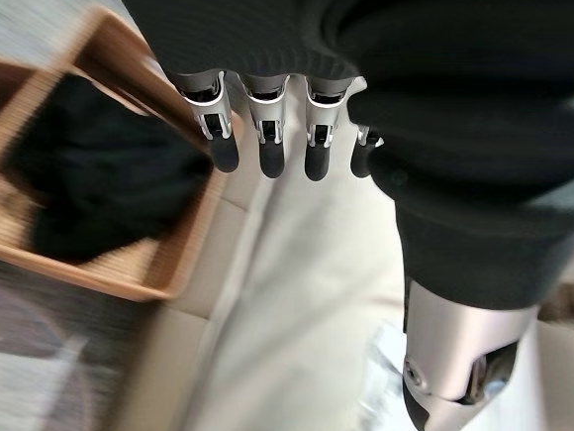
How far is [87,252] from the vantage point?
45.7 centimetres

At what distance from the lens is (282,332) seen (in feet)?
1.424

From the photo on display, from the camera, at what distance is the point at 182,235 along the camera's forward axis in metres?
0.523

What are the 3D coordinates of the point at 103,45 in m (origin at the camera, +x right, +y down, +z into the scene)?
(-0.329, -0.304, 0.582)

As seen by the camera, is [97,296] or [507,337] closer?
[507,337]

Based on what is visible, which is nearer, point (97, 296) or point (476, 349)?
point (476, 349)

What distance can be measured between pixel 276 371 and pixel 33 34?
2.492 ft

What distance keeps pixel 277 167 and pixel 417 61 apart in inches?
5.52

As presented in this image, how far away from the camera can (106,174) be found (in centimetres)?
45.4

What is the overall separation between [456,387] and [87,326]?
606 millimetres

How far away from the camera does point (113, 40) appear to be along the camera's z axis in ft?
1.884

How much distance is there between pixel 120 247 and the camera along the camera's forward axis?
0.491 m

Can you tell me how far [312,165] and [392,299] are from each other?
0.396 metres

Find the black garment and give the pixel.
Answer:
(84, 180)

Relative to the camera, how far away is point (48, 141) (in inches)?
16.92

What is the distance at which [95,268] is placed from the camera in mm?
476

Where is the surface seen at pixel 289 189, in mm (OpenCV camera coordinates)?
(5, -50, 616)

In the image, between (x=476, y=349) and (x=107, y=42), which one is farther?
(x=107, y=42)
